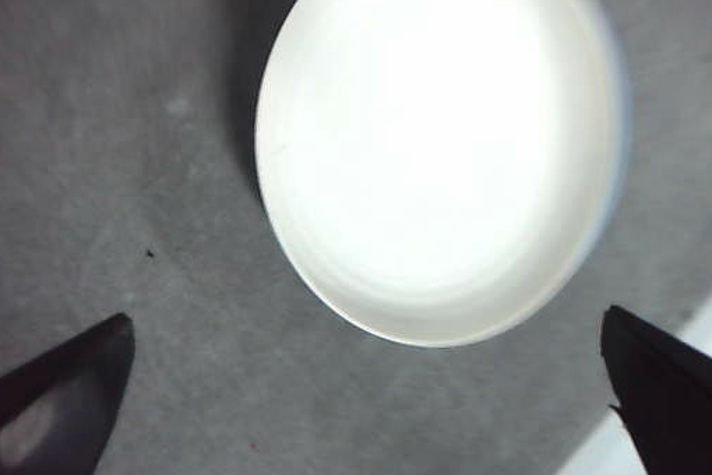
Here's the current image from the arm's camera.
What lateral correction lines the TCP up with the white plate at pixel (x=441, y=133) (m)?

right: 0.037

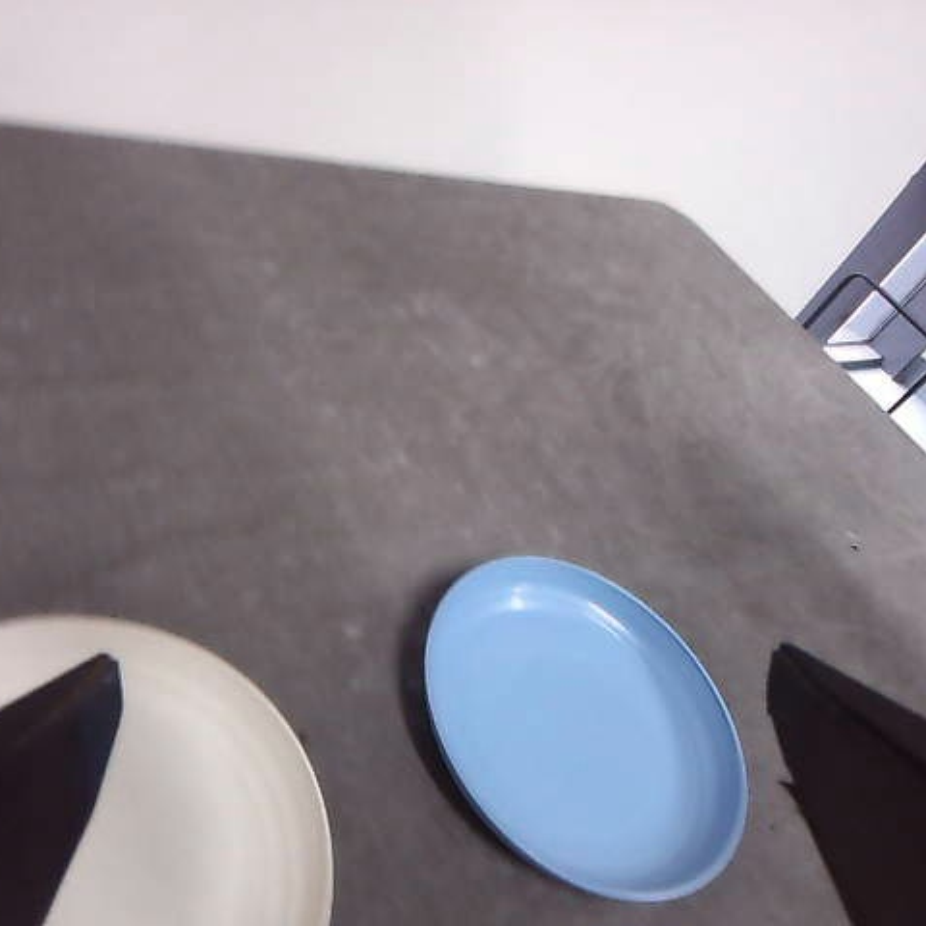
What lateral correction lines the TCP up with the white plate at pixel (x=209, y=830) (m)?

left: 0.102

